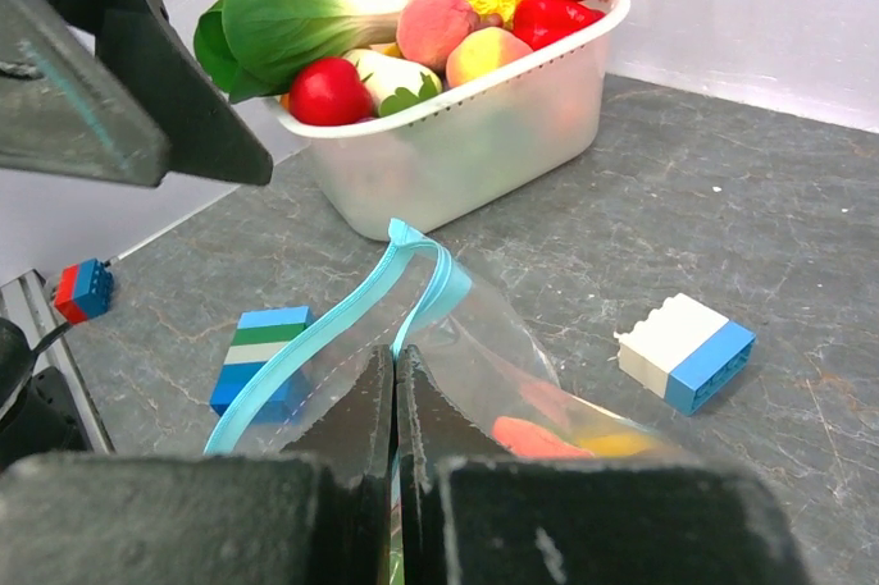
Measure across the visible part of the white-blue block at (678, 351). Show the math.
Actual size ~ 7.1 cm
Edges: (651, 389), (710, 309)
Apparent size = sqrt((710 - 651)**2 + (389 - 309)**2) = 99 px
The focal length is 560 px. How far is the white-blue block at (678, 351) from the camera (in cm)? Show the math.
Depth = focal length * actual size / apparent size = 560 * 7.1 / 99 = 40.2 cm
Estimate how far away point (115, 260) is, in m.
0.693
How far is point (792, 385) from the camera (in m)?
0.367
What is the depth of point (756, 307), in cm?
41.5
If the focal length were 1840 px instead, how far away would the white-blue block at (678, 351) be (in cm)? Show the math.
Depth = focal length * actual size / apparent size = 1840 * 7.1 / 99 = 132.0 cm
